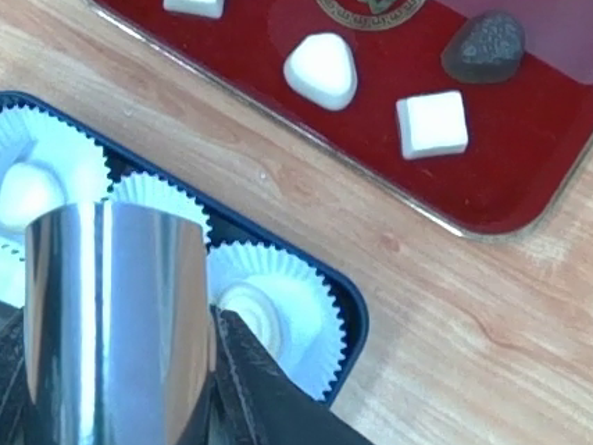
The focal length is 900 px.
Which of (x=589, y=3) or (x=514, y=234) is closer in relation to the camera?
(x=514, y=234)

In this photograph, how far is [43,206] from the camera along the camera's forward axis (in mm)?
386

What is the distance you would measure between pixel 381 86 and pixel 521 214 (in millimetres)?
82

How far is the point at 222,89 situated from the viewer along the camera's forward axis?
41.3 cm

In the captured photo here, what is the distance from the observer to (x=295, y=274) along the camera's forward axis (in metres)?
0.371

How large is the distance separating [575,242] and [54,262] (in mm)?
340

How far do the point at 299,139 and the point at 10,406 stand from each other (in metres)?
0.327

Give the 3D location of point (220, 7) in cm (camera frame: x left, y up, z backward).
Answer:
(3.6, 9.8, -41.0)

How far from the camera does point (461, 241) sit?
41.7 centimetres

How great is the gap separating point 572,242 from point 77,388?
342 mm

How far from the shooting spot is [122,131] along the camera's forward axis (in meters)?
0.409

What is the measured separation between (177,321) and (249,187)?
29.4 centimetres

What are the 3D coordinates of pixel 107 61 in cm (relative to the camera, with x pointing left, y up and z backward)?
(8.9, 7.5, -41.1)

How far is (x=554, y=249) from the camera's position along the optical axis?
0.420m

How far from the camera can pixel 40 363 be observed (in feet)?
0.374

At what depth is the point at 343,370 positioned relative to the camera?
1.172 ft

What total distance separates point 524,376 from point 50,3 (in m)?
0.272

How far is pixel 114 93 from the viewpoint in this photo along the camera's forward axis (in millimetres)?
410

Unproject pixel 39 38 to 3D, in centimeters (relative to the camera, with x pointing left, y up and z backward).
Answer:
(12.1, 8.7, -41.0)
